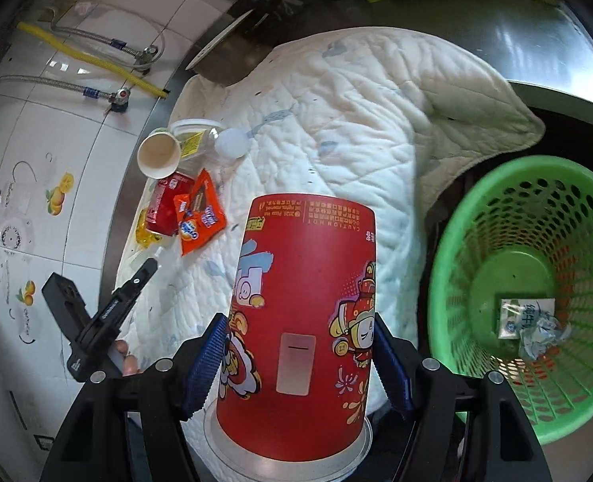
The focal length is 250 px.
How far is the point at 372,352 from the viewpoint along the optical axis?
0.317 ft

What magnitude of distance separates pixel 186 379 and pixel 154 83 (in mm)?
666

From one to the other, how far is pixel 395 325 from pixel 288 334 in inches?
7.67

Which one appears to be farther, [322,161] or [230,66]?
[230,66]

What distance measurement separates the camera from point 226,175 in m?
0.32

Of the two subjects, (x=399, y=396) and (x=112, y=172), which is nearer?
(x=399, y=396)

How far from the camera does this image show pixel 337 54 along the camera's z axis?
235mm

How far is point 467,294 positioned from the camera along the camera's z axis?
11.93 inches

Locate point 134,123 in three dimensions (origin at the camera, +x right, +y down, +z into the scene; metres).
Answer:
(-0.383, -0.287, 0.442)

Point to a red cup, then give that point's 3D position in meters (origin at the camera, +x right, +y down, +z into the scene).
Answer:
[301,326], at (0.002, 0.028, 0.076)

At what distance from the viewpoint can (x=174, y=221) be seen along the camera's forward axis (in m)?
0.37

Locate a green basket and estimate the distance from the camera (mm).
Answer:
[491,237], 252 mm

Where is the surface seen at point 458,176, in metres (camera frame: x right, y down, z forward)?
(0.258, -0.107, 0.321)

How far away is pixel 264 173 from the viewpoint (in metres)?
0.26

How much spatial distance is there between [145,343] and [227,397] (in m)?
0.48

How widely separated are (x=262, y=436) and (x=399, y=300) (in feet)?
0.67

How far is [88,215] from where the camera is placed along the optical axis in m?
0.40

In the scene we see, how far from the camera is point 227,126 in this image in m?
0.37

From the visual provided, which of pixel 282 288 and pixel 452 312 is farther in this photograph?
pixel 452 312
